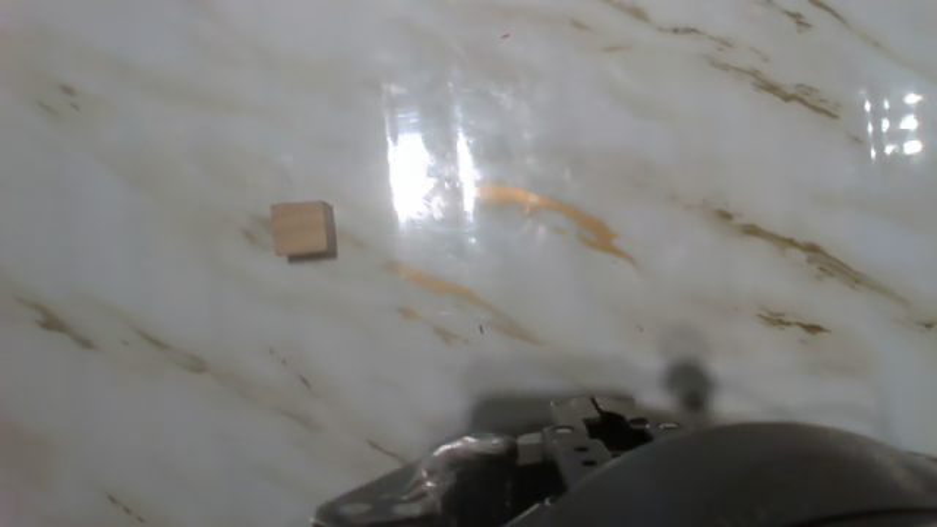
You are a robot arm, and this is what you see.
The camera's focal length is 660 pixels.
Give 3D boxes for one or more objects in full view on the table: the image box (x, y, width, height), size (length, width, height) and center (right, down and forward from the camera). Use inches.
- wooden cube: [271, 201, 66, 58], [1.3, 1.2, 1.2], [-3.8, -0.8, 15.8] in

